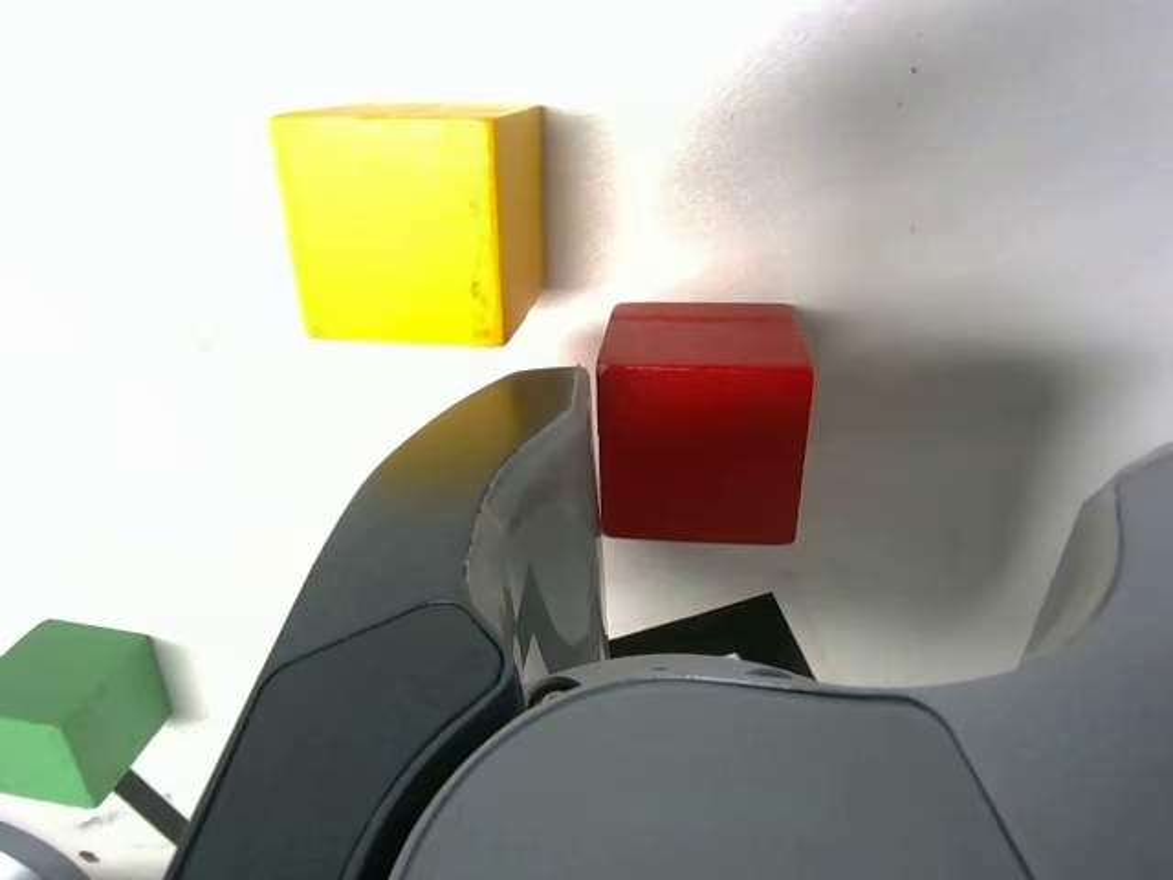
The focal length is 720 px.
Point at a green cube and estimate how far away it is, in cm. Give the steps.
Pixel: (76, 704)
Opposite edges: (86, 626), (86, 807)
Span in pixels = 807 - 626 = 181 px
Actual span ~ 5.8 cm
Distance from the camera = focal length * actual span / span in pixels = 720 * 5.8 / 181 = 23.1 cm
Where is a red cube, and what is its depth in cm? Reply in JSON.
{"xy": [702, 448], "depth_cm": 13.9}
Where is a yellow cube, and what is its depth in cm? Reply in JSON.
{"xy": [405, 222], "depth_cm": 12.6}
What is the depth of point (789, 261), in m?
0.160
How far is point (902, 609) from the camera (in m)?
0.200
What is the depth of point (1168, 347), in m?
0.157
